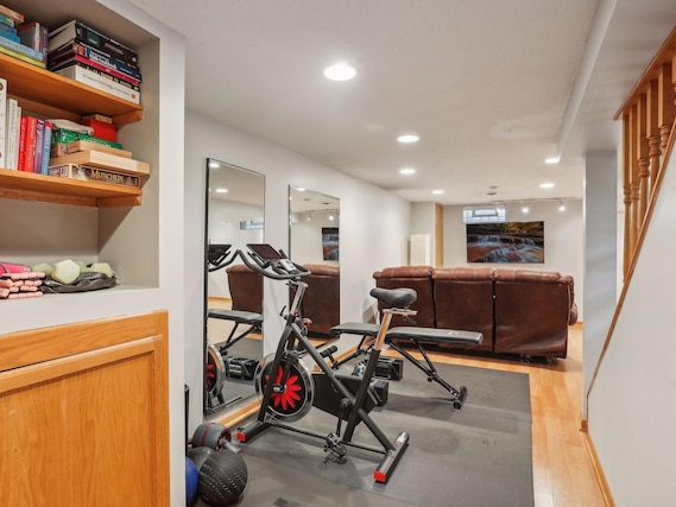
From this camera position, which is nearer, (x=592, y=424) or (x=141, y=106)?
(x=141, y=106)

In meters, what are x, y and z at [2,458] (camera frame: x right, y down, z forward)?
(-0.99, 0.61, 1.16)

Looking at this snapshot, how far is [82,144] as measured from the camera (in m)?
1.49

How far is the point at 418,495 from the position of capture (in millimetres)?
2128

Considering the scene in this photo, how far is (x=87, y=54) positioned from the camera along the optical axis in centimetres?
152

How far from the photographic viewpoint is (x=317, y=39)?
1.83m

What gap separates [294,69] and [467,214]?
707 centimetres

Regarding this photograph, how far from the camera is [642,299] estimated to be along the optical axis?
1667 millimetres

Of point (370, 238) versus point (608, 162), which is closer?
point (608, 162)

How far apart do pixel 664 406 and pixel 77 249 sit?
2368mm

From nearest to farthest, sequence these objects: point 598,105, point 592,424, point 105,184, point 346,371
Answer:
1. point 105,184
2. point 598,105
3. point 592,424
4. point 346,371

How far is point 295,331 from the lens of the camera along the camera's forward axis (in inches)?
105

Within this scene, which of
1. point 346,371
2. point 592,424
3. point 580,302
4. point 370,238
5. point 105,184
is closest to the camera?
point 105,184

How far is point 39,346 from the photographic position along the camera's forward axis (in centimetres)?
128

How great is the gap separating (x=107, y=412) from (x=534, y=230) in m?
8.16

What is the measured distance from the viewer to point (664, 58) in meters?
1.70

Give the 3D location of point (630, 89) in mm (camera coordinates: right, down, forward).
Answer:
(1402, -788, 2006)

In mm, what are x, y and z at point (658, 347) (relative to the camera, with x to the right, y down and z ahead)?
(1104, 324, 1443)

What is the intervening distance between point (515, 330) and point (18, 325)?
4572 millimetres

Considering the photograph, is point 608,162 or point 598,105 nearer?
point 598,105

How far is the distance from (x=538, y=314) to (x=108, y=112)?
4441mm

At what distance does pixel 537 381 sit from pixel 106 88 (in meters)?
4.19

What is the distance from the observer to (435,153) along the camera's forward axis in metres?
4.02
